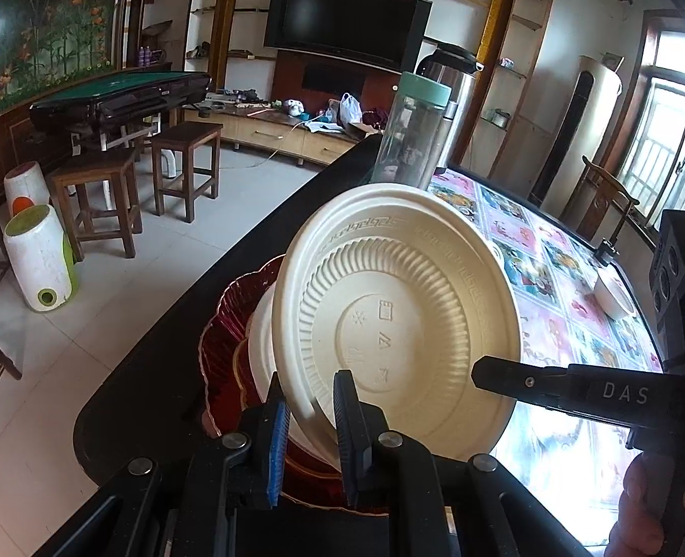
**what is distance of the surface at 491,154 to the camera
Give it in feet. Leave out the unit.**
7.0

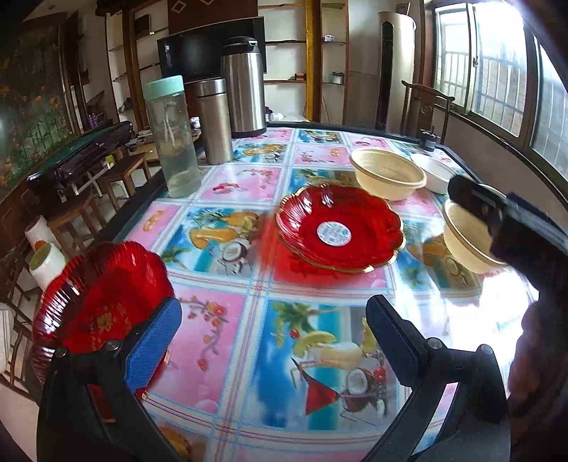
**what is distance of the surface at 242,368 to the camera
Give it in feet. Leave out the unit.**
0.5

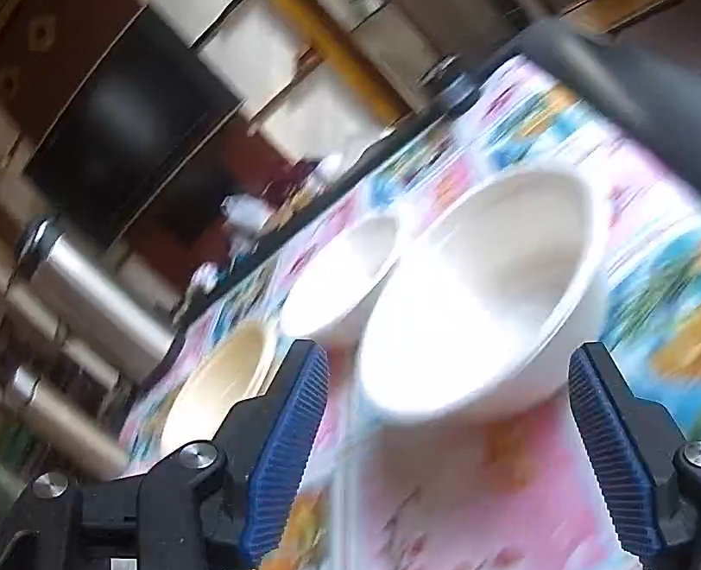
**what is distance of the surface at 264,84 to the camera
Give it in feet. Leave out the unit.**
7.8

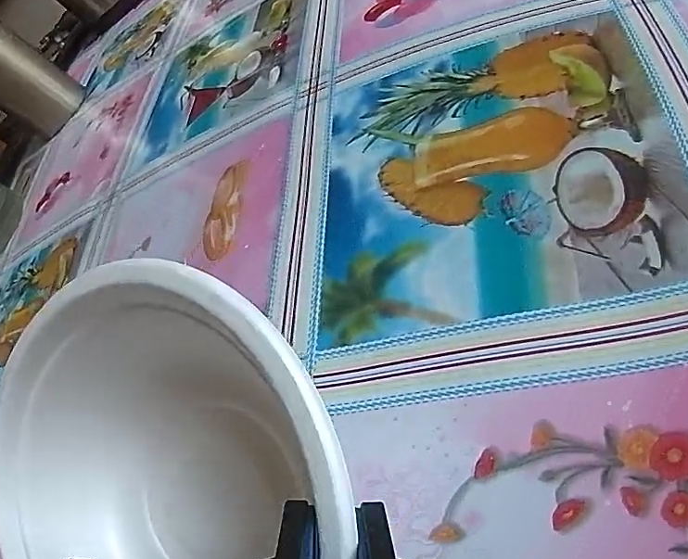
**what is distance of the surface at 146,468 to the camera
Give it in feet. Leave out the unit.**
0.5

